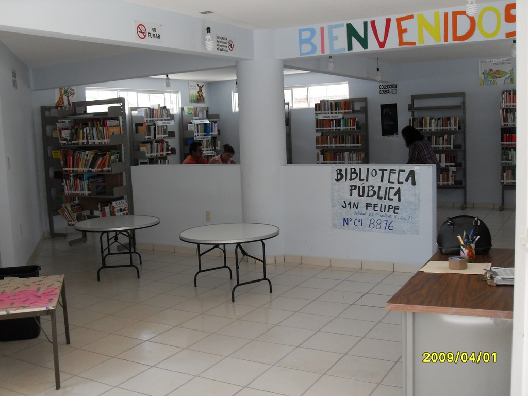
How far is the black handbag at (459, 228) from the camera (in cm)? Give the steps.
Edges: (436, 236), (491, 236)
Real size ≈ 30.1 cm
Size in the image = 491 − 436 = 55 px
Focal length ≈ 560 px
Depth = focal length × real size / size in the image = 560 × 30.1 / 55 = 306.5 cm
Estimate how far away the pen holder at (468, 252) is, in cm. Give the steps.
Edges: (469, 244), (469, 262)
Real size ≈ 9.2 cm
Size in the image = 262 − 244 = 18 px
Depth = focal length × real size / size in the image = 560 × 9.2 / 18 = 286.2 cm
